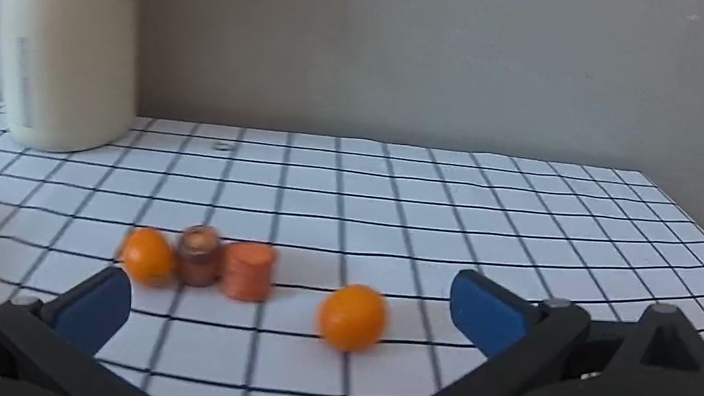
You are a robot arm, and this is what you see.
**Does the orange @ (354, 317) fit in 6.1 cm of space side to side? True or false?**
true

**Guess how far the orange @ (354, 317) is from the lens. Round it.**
24 cm

